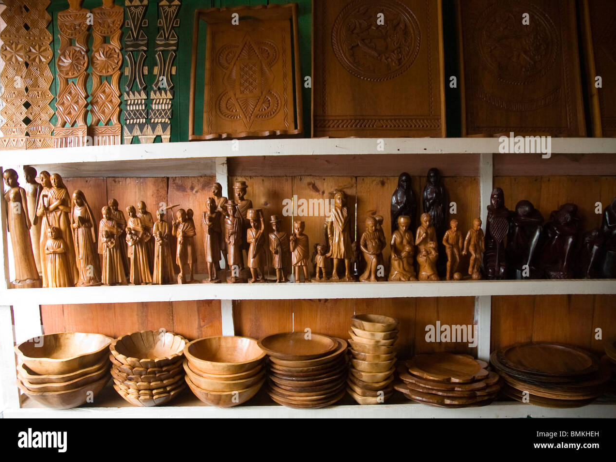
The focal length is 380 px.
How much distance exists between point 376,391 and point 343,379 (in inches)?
5.3

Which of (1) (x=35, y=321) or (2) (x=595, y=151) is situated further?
(1) (x=35, y=321)

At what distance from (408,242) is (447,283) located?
21 centimetres

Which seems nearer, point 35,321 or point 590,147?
point 590,147

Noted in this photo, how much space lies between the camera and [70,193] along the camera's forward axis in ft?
5.52

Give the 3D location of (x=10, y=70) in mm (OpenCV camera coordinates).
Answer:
(-1249, -673, 1594)

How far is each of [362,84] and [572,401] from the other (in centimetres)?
145

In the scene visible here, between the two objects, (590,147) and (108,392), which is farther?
(108,392)

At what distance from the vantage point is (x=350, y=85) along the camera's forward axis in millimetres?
1508

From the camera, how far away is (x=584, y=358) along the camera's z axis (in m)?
1.57

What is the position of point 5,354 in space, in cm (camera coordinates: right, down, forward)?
(-121, 49, 152)

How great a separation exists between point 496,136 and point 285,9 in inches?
39.0

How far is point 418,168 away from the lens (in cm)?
160

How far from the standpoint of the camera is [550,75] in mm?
1534

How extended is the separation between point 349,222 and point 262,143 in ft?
1.52

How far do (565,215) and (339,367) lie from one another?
1.08 meters

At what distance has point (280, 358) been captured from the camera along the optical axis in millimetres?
1444

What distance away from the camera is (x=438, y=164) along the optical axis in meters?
1.58

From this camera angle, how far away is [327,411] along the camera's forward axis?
145 cm

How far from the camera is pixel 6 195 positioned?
1.47m

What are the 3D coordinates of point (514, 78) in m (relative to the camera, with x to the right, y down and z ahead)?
(0.84, -0.62, 1.53)
